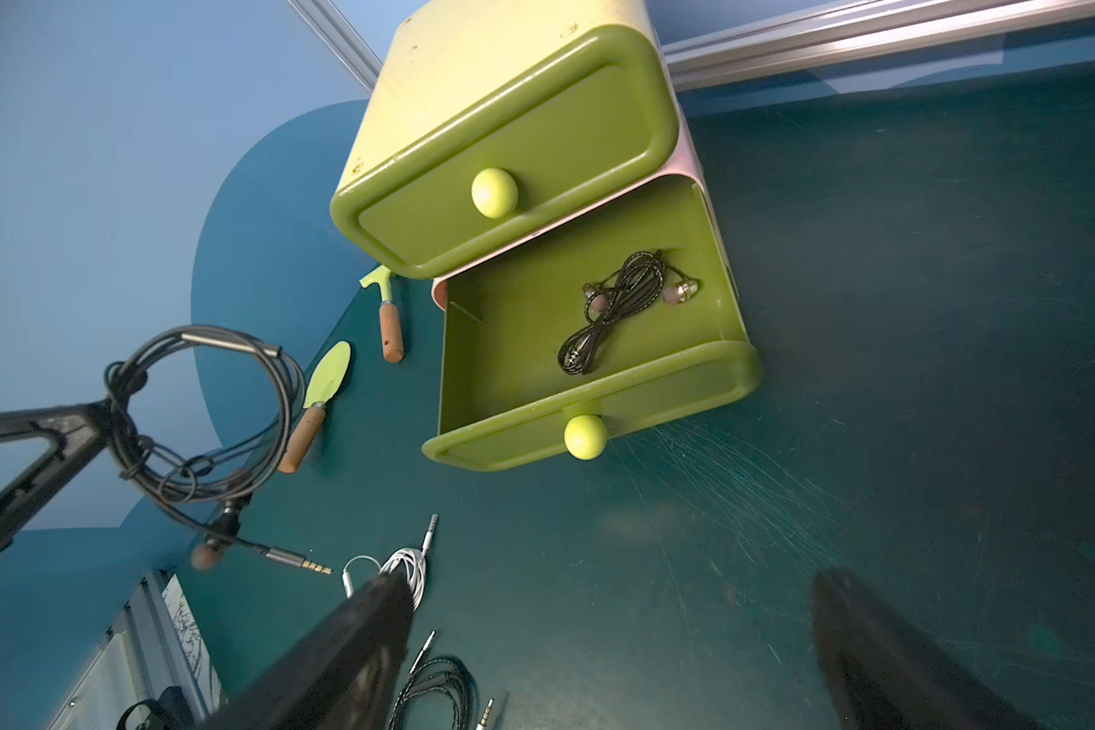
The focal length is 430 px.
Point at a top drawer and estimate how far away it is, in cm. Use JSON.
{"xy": [576, 125], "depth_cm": 21.0}
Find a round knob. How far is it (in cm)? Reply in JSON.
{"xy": [495, 192], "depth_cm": 22.4}
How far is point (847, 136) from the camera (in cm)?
38.8
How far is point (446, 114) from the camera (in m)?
0.214
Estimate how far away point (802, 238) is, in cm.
35.9
